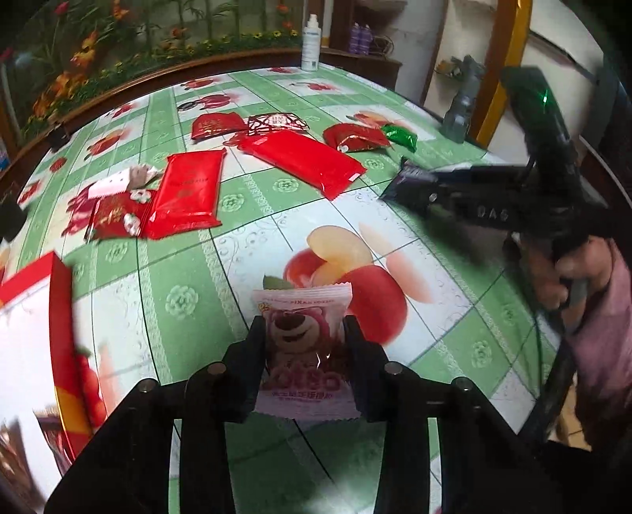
For this image, is the spot at pixel (x=197, y=235) less than 20 centimeters away from the camera? Format: JSON

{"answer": true}

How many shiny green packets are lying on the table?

There is one shiny green packet on the table.

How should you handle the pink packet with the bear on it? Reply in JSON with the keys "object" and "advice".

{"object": "pink bear-print packet", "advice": "Grip it gently by its sides and avoid squeezing hard, so the wrapper doesn't burst and the contents aren't crushed."}

Would you say the spot at pixel (x=161, y=343) or the spot at pixel (x=260, y=189) is farther from the camera? Format: JSON

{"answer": "spot at pixel (x=260, y=189)"}

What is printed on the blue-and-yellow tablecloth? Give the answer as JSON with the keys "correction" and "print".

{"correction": "The tablecloth is green and white, not blue and yellow.", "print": "fruit and flowers"}

Tell me how far into the scene the pink bear-print snack packet near (x=302, y=340) sits, measured from the camera. Use centimeters. Format: JSON

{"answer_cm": 10.7}

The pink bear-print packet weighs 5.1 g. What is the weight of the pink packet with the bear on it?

The pink bear-print packet weighs 5.1 g.

Checking: how far is the green packet near (x=401, y=137) from my camera right now (centimeters)? Format: JSON

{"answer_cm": 26.3}

